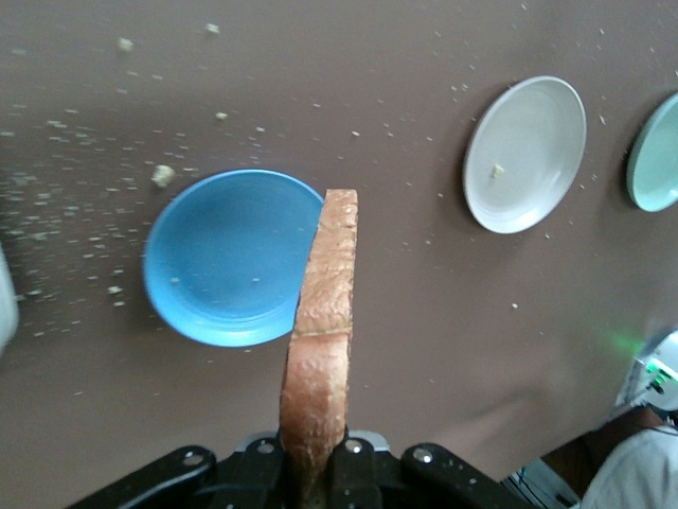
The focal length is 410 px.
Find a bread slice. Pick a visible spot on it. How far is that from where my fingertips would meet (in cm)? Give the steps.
Where the fingertips would meet: at (316, 414), depth ~ 16.4 cm
Bread slice: at (316, 371), depth ~ 11.8 cm
Forward = object depth - fingertip depth = 11.8 - 16.4 = -4.6 cm
Right of the fingertips ~ 0.3 cm
Down from the fingertips ~ -3.0 cm
Distance = sqrt(forward**2 + right**2 + down**2) = sqrt((-4.6)**2 + 0.3**2 + (-3.0)**2) = 5.5 cm
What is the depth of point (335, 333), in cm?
12.7
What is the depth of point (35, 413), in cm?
41.1
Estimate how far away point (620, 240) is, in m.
0.73
